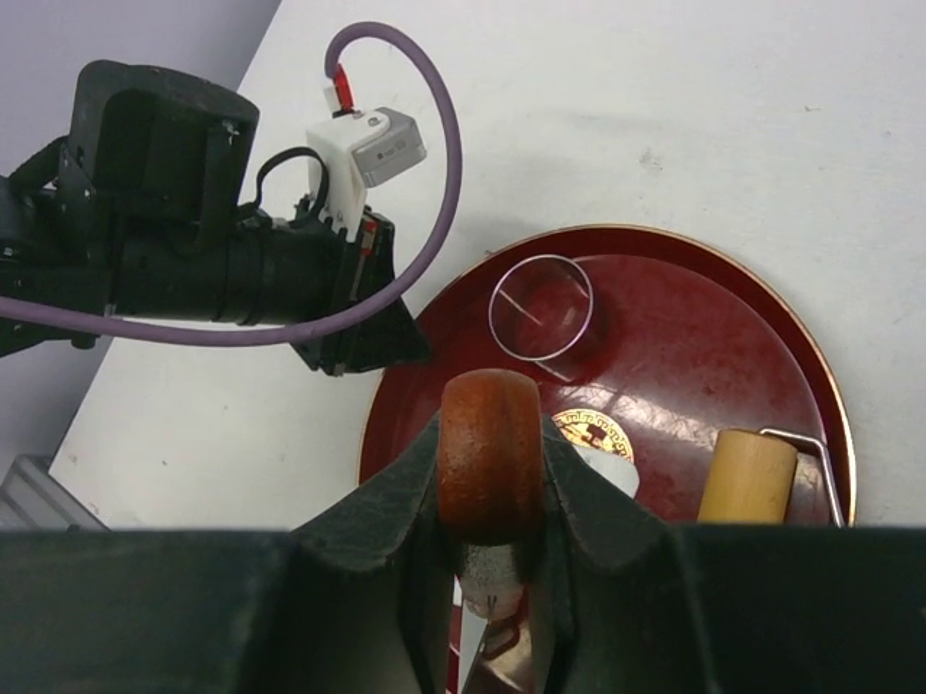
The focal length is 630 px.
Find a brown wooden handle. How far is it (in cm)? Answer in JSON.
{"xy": [750, 480], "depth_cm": 31.3}
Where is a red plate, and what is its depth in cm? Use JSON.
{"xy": [711, 362], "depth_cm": 37.3}
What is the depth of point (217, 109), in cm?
27.8
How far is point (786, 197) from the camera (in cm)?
38.6
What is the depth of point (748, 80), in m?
0.418
